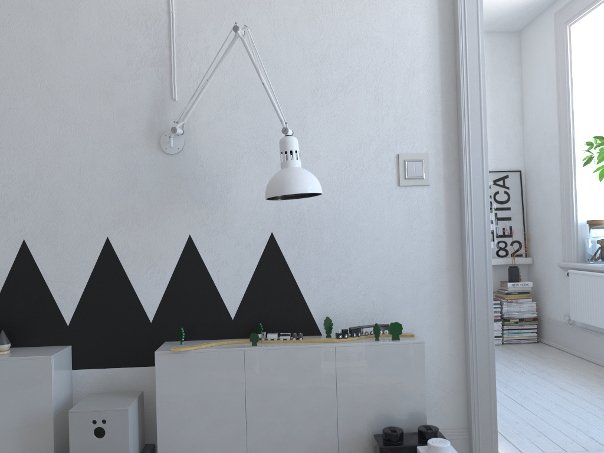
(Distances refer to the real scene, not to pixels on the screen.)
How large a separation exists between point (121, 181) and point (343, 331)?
1.03 metres

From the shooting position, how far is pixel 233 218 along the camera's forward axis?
2048 millimetres

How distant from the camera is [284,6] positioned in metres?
2.07

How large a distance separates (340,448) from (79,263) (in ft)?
3.93

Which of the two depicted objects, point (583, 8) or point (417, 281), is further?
point (583, 8)

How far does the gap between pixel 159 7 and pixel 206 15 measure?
0.18 metres

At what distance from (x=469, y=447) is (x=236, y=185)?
4.52ft

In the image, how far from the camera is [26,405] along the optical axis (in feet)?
6.00

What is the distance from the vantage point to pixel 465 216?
2.04 metres

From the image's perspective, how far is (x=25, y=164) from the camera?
6.59 ft

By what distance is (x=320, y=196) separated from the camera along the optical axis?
2.07 m

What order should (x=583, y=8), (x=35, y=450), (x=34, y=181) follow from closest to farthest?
(x=35, y=450) → (x=34, y=181) → (x=583, y=8)

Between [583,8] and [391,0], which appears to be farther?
[583,8]

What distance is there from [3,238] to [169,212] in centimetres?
64

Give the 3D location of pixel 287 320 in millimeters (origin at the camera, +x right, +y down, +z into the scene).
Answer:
(-57, 352, 2053)

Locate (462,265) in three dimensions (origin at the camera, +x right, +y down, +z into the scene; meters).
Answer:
(0.64, 0.14, 2.09)

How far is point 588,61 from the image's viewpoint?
420 centimetres

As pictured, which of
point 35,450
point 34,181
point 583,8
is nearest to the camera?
point 35,450

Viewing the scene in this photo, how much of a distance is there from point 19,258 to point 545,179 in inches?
166

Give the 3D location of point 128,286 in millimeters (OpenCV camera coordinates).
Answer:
(-670, 215, 2024)

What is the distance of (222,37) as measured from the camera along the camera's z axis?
2055mm

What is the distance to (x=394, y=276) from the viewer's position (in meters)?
2.08
